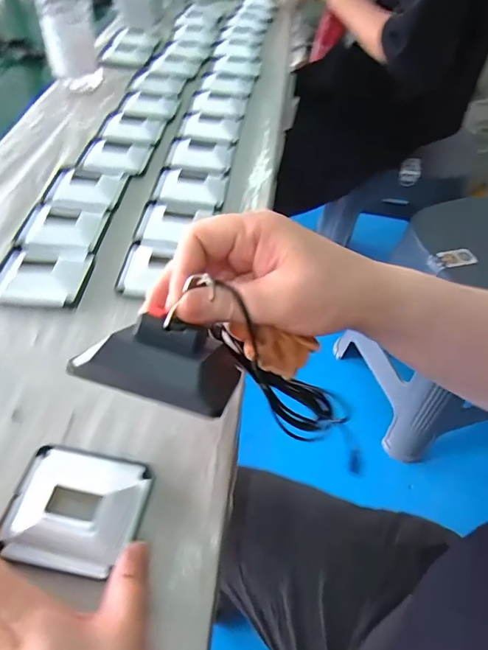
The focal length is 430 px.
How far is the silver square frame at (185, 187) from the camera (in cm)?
48.0
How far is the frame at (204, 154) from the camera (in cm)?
51.9
